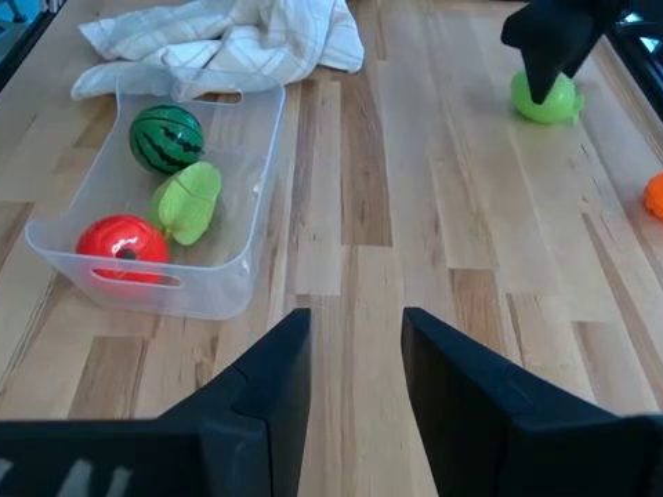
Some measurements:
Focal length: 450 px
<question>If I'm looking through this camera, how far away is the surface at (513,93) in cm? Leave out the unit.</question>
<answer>49.7</answer>
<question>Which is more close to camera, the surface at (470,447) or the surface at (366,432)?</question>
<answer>surface at (470,447)</answer>
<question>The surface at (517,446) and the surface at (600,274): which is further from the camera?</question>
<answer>surface at (600,274)</answer>
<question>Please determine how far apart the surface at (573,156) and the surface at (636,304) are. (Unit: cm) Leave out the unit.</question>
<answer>17.1</answer>
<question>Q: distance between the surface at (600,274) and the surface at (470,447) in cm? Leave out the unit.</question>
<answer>36.9</answer>
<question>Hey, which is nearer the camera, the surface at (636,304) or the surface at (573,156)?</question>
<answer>surface at (636,304)</answer>
